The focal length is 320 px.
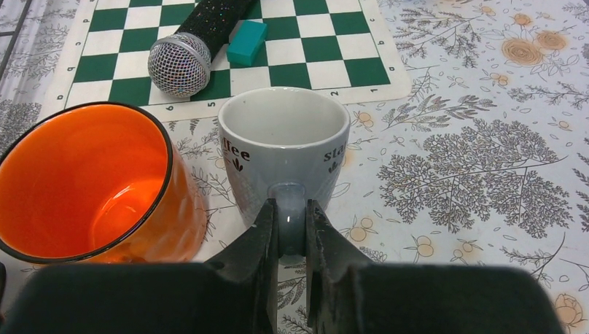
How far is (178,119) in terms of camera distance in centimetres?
27.4

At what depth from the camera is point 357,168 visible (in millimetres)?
252

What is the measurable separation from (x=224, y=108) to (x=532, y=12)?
0.388 meters

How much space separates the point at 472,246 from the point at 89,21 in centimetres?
42.7

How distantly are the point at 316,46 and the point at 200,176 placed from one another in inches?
7.02

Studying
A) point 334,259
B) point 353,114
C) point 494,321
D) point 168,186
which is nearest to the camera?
point 494,321

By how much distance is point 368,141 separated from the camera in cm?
26.5

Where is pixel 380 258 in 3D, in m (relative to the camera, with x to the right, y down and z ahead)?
(0.060, 0.063, 0.216)

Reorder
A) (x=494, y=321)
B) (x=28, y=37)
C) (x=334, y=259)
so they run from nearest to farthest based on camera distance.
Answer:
(x=494, y=321), (x=334, y=259), (x=28, y=37)

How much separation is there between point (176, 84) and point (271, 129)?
12.1 cm

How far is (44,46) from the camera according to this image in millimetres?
322

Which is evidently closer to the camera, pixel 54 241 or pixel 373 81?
pixel 54 241

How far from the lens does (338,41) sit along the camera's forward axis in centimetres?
32.6

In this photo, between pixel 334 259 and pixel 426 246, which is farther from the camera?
pixel 426 246

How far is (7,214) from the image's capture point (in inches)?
5.80

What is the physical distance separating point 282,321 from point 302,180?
10.2 centimetres

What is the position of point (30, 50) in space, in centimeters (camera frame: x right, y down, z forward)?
(-26.9, -11.9, 31.9)

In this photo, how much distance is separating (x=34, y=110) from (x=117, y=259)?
22.6cm

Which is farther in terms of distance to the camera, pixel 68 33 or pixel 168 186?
pixel 68 33

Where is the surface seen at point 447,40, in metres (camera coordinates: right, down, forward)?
(0.160, -0.133, 0.329)

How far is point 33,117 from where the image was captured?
0.276m

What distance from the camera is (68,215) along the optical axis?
192mm

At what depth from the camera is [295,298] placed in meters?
0.203
